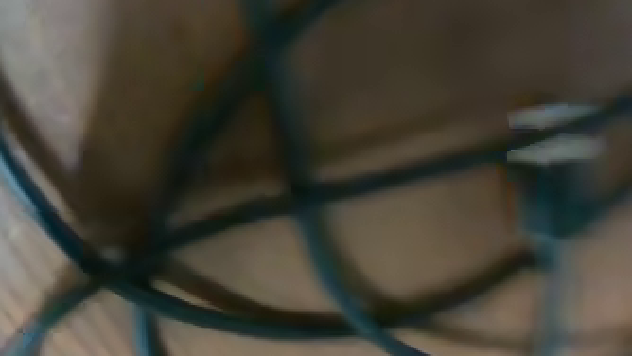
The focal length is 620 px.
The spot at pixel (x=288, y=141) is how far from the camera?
0.135 metres.

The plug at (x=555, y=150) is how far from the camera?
0.161 metres.

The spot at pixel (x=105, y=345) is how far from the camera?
0.141 metres.

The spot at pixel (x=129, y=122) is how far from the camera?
0.121 metres.

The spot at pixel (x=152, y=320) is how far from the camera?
0.142 metres.

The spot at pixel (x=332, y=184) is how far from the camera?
0.143 metres.

